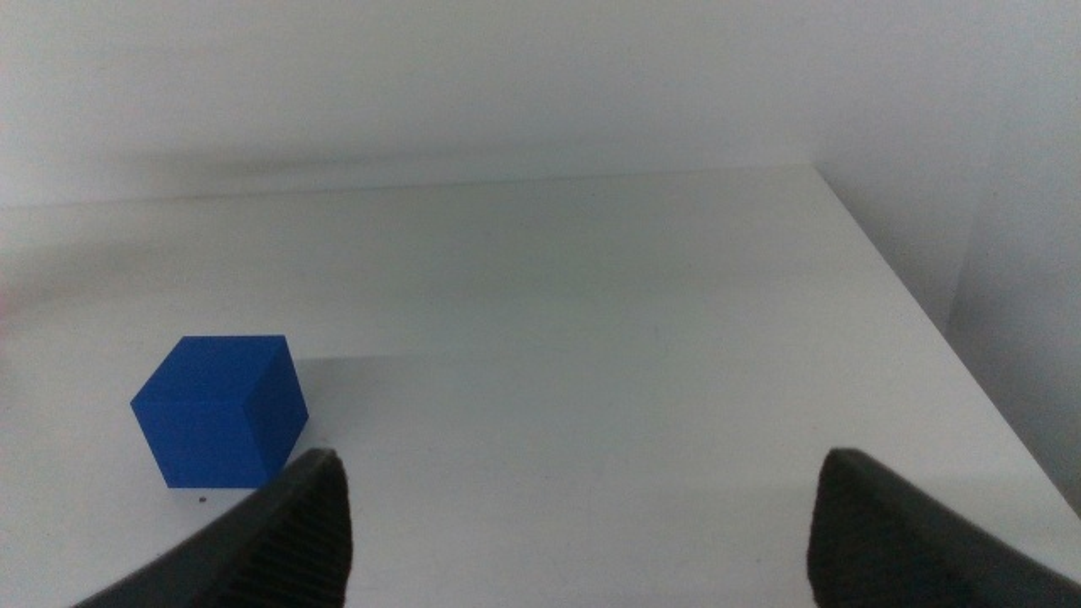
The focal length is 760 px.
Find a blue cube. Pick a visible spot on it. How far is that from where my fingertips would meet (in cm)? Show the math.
Where the fingertips would meet: at (576, 513), depth ~ 11.9 cm
Blue cube: at (220, 407), depth ~ 31.5 cm
Forward = object depth - fingertip depth = 31.5 - 11.9 = 19.6 cm
Right of the fingertips ~ -13.4 cm
Down from the fingertips ~ 0.9 cm
Straight-line distance = sqrt(forward**2 + right**2 + down**2) = sqrt(19.6**2 + (-13.4)**2 + 0.9**2) = 23.8 cm
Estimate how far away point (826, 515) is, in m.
0.113
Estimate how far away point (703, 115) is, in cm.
60.2
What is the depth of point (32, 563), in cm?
31.1
